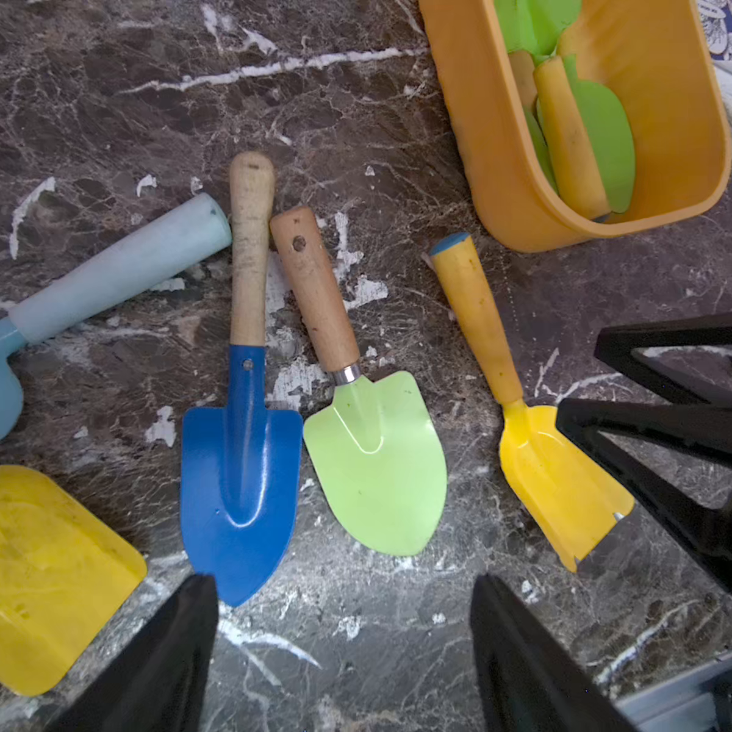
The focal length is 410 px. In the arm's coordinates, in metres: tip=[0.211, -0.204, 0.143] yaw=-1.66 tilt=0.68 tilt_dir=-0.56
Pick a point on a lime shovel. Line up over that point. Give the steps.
Lime shovel: pixel (374, 448)
Going straight down, the gripper lands at: (259, 498)
Error right in the picture ≈ 0.065 m
Error up in the picture ≈ 0.022 m
Picture right, in the arm's axes = (cos(yaw), sin(yaw)) = (cos(-1.66), sin(-1.66)) = (-0.089, -0.996)
Picture up, in the arm's axes = (-sin(yaw), cos(yaw)) = (0.996, -0.089)
Move = error right × picture right + error up × picture up = 0.065 × (-0.089, -0.996) + 0.022 × (0.996, -0.089) = (0.016, -0.067) m
Target = tip + move = (0.211, -0.204) + (0.016, -0.067) = (0.227, -0.271) m
Length of the move = √(0.016² + (-0.067)²) = 0.069 m
Lined up before the move (within 0.02 m)? 0.069 ≥ 0.02, so no
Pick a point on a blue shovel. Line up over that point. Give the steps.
Blue shovel: pixel (240, 443)
Going straight down, the gripper lands at: (259, 498)
Error right in the picture ≈ -0.010 m
Error up in the picture ≈ 0.026 m
Picture right, in the arm's axes = (cos(yaw), sin(yaw)) = (cos(-1.66), sin(-1.66)) = (-0.089, -0.996)
Picture up, in the arm's axes = (-sin(yaw), cos(yaw)) = (0.996, -0.089)
Move = error right × picture right + error up × picture up = -0.010 × (-0.089, -0.996) + 0.026 × (0.996, -0.089) = (0.027, 0.008) m
Target = tip + move = (0.211, -0.204) + (0.027, 0.008) = (0.238, -0.196) m
Length of the move = √(0.027² + 0.008²) = 0.028 m
Lined up before the move (within 0.02 m)? 0.028 ≥ 0.02, so no
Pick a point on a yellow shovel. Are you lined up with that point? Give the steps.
Yellow shovel: pixel (573, 499)
Going straight down, the gripper lands at: (259, 498)
Error right in the picture ≈ 0.196 m
Error up in the picture ≈ -0.011 m
Picture right, in the arm's axes = (cos(yaw), sin(yaw)) = (cos(-1.66), sin(-1.66)) = (-0.089, -0.996)
Picture up, in the arm's axes = (-sin(yaw), cos(yaw)) = (0.996, -0.089)
Move = error right × picture right + error up × picture up = 0.196 × (-0.089, -0.996) + (-0.011) × (0.996, -0.089) = (-0.028, -0.194) m
Target = tip + move = (0.211, -0.204) + (-0.028, -0.194) = (0.183, -0.398) m
Length of the move = √((-0.028)² + (-0.194)²) = 0.196 m
Lined up (within 0.02 m)? 0.196 ≥ 0.02, so no
